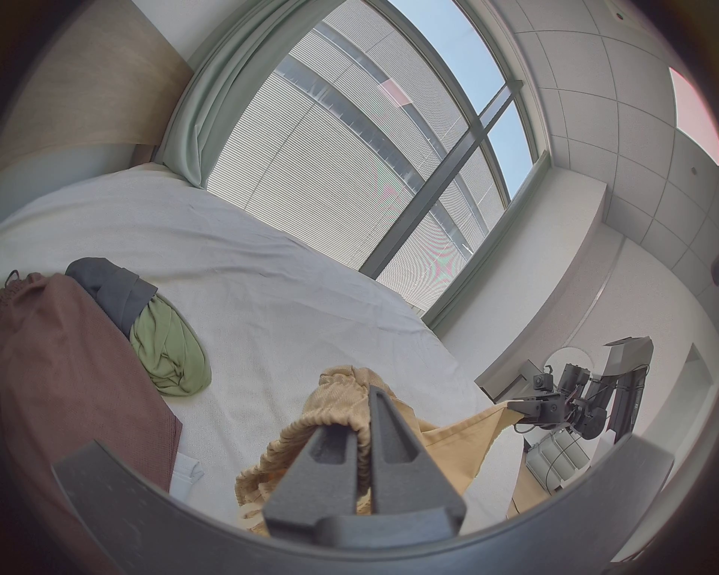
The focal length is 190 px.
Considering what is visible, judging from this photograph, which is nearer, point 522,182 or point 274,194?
point 274,194

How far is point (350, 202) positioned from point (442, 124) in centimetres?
99.1

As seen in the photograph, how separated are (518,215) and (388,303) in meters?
1.937

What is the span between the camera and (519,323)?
1531 millimetres

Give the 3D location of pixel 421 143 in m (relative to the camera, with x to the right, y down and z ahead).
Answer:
(0.457, -1.069, 1.195)

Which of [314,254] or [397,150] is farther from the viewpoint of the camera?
[397,150]

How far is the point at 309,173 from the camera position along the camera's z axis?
102.4 centimetres

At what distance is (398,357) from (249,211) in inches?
42.63

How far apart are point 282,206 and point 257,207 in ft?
0.487

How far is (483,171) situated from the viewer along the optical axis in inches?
57.71

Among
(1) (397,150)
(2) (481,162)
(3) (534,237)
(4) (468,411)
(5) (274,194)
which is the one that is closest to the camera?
(4) (468,411)

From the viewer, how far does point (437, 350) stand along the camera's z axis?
3.429ft

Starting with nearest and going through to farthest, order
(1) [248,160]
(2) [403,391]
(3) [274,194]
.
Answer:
(2) [403,391], (1) [248,160], (3) [274,194]

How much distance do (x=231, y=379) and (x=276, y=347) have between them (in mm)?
119

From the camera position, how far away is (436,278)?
1.899 metres

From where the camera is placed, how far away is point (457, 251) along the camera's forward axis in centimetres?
182.2

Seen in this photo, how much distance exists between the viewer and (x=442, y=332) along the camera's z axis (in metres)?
2.039

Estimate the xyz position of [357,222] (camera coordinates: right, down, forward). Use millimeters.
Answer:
(-19, -477, 1359)

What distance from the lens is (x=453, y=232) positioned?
167.0 cm

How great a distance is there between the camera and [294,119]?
2.638ft

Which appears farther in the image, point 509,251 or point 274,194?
point 509,251

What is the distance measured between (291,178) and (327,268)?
22.80 inches

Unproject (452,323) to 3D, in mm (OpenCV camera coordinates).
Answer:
(1027, 390, 1995)
